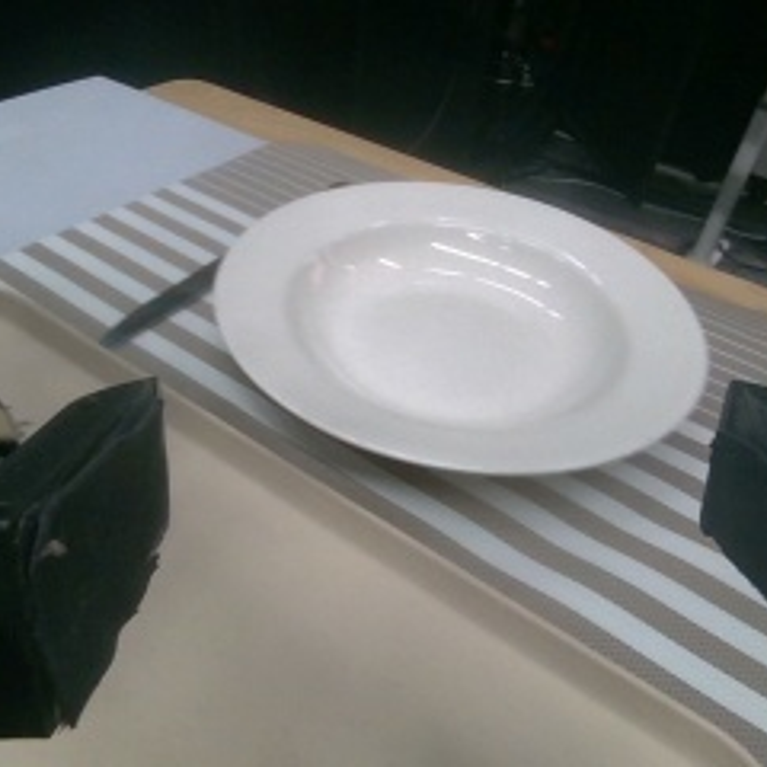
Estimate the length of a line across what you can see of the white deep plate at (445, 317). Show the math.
Actual span: about 20.6 cm
Edge pixels: (215, 293), (705, 363)
Apparent span = sqrt((705 - 215)^2 + (363 - 293)^2) = 495 px
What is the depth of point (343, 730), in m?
0.195
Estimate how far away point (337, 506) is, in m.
0.243
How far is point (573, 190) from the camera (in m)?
1.949
